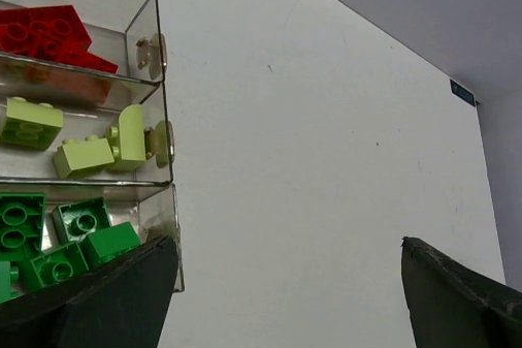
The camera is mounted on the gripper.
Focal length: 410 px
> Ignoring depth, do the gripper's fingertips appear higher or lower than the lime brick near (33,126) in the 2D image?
Lower.
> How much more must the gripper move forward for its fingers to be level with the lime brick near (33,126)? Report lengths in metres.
0.123 m.
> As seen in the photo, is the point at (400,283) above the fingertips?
No.
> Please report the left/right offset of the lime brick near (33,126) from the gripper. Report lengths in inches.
Left 6.8 in.
